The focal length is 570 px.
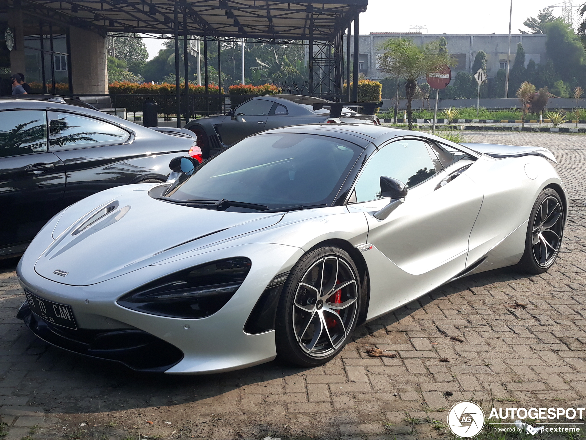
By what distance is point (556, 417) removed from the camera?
2850 mm

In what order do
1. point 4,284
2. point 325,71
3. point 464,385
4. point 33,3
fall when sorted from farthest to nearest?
point 325,71
point 33,3
point 4,284
point 464,385

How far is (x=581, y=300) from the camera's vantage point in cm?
461

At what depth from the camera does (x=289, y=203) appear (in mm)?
3611

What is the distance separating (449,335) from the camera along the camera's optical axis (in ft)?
12.8

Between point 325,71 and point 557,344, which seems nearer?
point 557,344

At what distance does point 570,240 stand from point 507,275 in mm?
1807

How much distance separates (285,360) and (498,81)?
6194 centimetres

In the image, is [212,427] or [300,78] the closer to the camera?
[212,427]

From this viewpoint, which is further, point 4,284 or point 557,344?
point 4,284

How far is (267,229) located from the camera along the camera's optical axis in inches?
127

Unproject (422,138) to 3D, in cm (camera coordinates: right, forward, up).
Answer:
(103, 450, 65)

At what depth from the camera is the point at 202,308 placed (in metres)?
2.88

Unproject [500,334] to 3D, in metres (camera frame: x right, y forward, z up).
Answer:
(1.45, 3.94, -0.79)

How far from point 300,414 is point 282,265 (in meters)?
0.76

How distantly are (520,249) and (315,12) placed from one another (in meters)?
13.3

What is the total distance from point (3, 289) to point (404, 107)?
4227 cm

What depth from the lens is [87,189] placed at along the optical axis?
5383 millimetres

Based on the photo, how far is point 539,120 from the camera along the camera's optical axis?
117 ft

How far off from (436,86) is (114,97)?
13133mm

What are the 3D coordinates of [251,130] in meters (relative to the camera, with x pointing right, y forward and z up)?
(-0.89, 12.12, 1.91)

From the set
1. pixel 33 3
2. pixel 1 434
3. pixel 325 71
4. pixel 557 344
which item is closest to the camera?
pixel 1 434

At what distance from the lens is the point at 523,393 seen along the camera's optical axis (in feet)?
10.2
